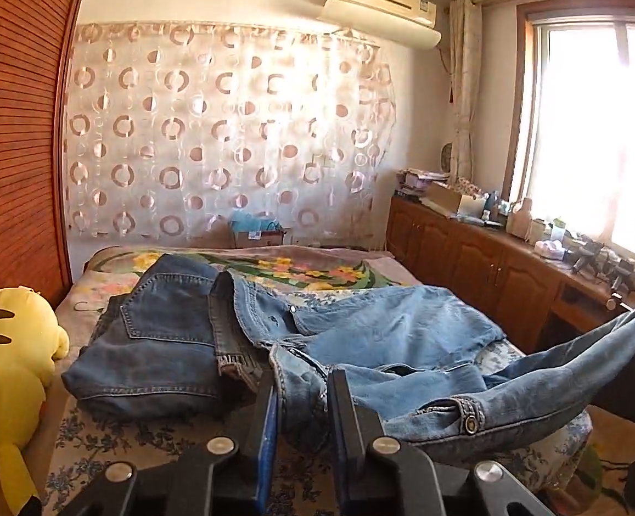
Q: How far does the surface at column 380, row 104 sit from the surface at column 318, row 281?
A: Straight line: 1.53 m.
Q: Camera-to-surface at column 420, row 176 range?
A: About 2.23 m from the camera.
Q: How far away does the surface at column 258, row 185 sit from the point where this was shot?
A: Maybe 2.19 m.
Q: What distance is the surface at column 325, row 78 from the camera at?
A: About 2.05 m from the camera.
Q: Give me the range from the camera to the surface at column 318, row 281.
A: I'd say 1.38 m.
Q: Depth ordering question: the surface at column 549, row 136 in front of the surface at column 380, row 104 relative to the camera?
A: Yes
